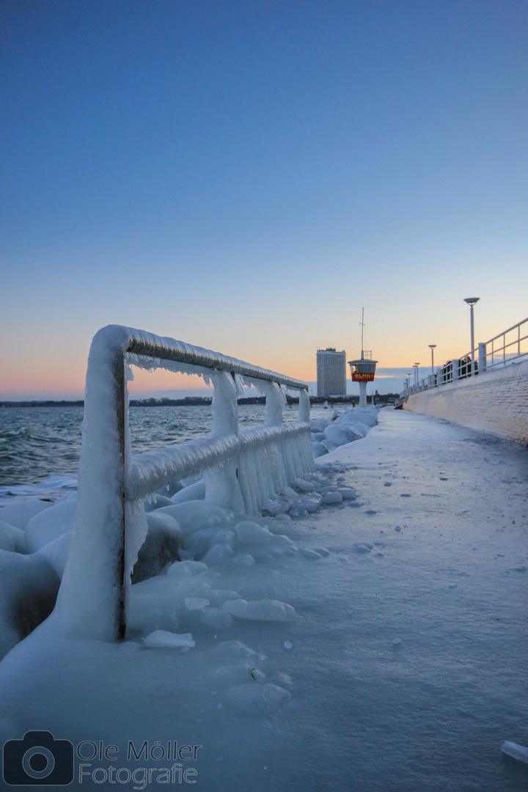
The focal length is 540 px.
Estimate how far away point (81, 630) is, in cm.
170.0
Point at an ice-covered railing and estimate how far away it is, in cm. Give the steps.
Location: (148, 472)
Endpoints: (53, 617), (248, 363)
Span in the image = √((248 − 53)² + (617 − 363)²) = 320 px
True span ≈ 108.5 cm
Depth = focal length × true span ÷ span in the image = 540 × 108.5 ÷ 320 = 183.1 cm
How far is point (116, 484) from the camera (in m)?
1.742
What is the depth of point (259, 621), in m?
1.891
